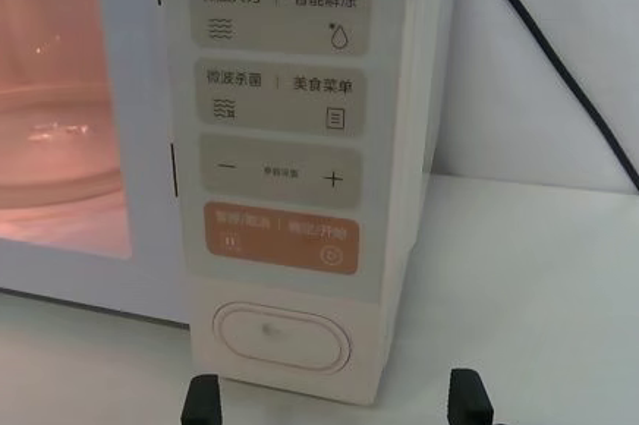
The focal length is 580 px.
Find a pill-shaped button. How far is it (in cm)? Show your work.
Position in the image: (279, 339)
Edges: (212, 326), (348, 349)
Size in the image = sqrt((348 - 212)**2 + (349 - 326)**2) = 138 px
Physical size ~ 5.7 cm
Depth = focal length * physical size / size in the image = 580 * 5.7 / 138 = 24.0 cm
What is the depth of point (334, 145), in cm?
19.1
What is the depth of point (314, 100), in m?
0.19
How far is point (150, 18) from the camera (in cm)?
19.0
